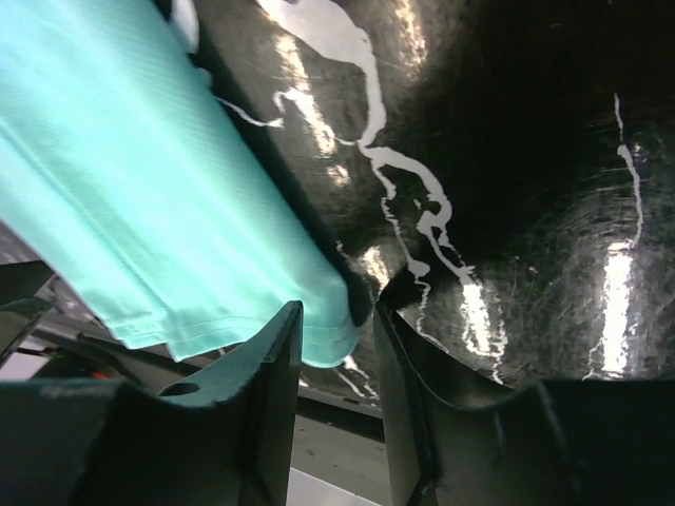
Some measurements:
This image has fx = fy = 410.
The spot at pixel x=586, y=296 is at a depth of 10.6 cm.
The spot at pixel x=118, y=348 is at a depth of 40.3 cm.
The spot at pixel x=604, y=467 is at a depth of 3.0 cm.
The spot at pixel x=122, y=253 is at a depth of 20.2 cm.
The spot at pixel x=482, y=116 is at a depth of 8.7 cm.
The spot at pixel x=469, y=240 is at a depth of 11.1 cm.
